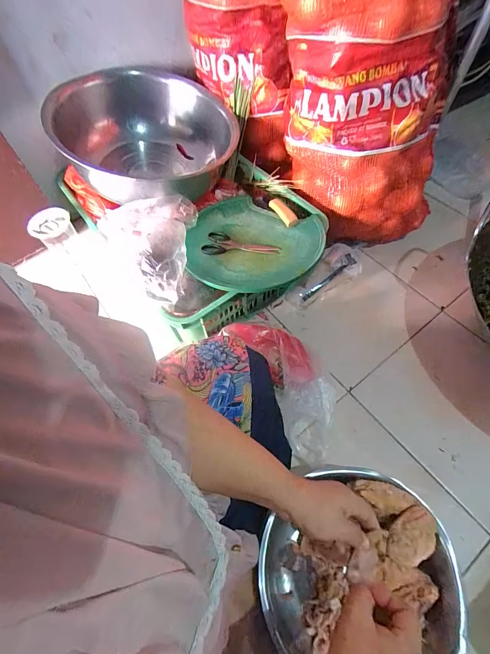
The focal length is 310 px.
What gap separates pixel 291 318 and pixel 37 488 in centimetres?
57.0

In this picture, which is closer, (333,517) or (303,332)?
(333,517)

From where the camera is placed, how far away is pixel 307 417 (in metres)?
0.529

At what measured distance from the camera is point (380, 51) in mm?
459

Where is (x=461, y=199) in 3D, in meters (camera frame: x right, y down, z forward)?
(0.623, -0.366, 0.885)

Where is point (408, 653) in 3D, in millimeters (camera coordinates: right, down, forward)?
(147, 293, 276)

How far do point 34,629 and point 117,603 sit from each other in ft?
0.176

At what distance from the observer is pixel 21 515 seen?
0.577ft

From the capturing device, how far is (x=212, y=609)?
0.331 metres

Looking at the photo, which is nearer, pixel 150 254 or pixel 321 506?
pixel 321 506

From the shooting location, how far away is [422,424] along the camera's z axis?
1.875 feet

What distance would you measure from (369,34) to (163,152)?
1.616 feet

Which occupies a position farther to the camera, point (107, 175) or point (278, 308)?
point (278, 308)

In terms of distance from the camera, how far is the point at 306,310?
69.6 cm

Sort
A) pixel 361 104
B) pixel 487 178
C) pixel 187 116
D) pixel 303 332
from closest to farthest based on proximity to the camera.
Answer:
1. pixel 361 104
2. pixel 303 332
3. pixel 187 116
4. pixel 487 178

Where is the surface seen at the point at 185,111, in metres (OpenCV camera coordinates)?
(-0.146, -0.530, 0.760)

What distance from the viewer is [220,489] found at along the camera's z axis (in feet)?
1.172

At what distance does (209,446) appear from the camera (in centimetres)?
34.9

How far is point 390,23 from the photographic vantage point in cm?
45.6

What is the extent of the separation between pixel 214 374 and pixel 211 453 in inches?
4.45

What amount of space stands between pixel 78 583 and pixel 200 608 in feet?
0.590

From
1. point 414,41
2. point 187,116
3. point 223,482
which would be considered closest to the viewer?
point 223,482

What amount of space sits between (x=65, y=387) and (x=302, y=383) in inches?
16.90
